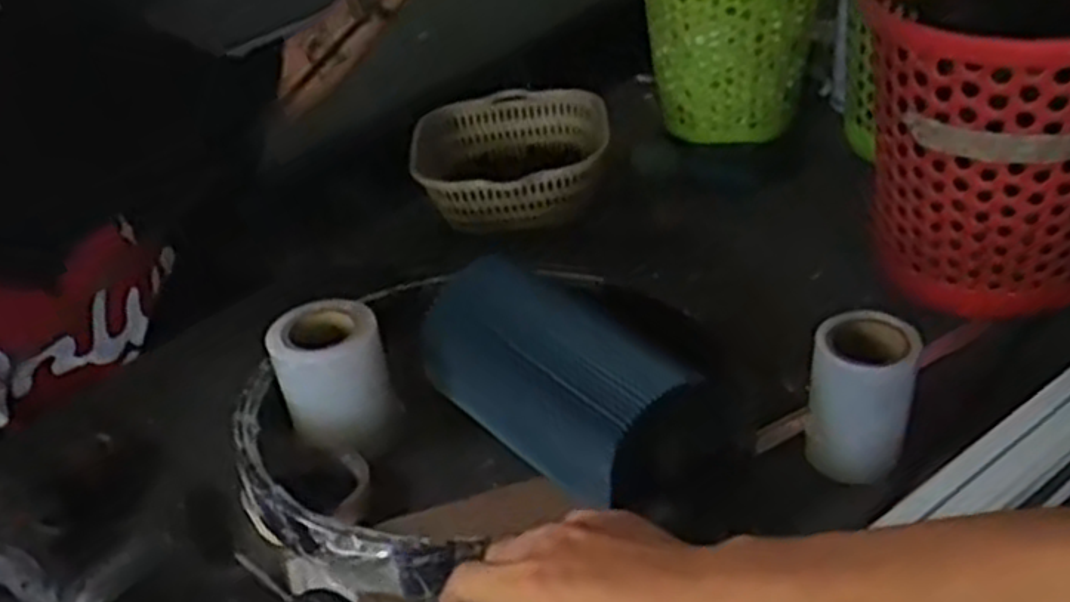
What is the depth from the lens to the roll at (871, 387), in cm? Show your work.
Edges: (875, 310), (842, 483)
Real span across the line of sight ≈ 12.2 cm
Apparent span = √((875 − 842)² + (483 − 310)²) = 176 px
Focal length ≈ 1020 px
Depth = focal length × real span ÷ apparent span = 1020 × 12.2 ÷ 176 = 70.7 cm
